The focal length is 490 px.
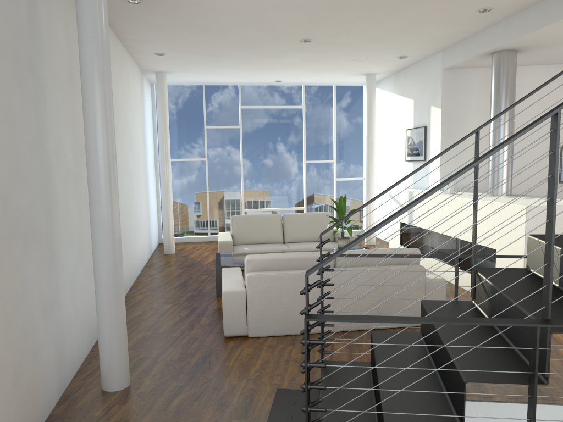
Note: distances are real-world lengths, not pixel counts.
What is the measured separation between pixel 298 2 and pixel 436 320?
118 inches

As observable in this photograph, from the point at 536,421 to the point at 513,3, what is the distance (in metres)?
3.10

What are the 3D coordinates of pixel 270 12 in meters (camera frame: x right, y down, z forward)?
(-0.09, -1.71, 3.93)

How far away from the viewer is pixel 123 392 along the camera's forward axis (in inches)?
102

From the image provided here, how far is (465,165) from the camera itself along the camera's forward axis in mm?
5521

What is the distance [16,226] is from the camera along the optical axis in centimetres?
205

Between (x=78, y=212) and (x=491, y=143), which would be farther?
(x=491, y=143)

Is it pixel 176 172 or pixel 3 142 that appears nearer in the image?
pixel 3 142

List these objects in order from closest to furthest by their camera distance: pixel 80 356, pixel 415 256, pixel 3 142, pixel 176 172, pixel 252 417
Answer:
pixel 3 142, pixel 252 417, pixel 415 256, pixel 80 356, pixel 176 172

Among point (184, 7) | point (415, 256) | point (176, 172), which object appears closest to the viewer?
point (415, 256)

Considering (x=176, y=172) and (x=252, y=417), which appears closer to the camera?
(x=252, y=417)

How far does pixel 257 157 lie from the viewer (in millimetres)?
7691

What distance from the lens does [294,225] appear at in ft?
19.8

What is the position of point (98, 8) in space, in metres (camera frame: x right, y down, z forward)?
(-0.89, -1.05, 2.38)

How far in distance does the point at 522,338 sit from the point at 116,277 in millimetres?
1905

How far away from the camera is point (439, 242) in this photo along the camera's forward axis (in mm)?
5033

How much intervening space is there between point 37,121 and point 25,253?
2.16ft

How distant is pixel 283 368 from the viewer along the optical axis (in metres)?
2.85

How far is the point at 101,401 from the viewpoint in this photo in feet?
8.15

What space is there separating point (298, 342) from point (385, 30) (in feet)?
9.91

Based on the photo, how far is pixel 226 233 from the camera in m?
6.00

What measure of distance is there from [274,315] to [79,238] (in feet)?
4.47

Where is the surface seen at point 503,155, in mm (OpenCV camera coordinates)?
(2117, -648, 4640)
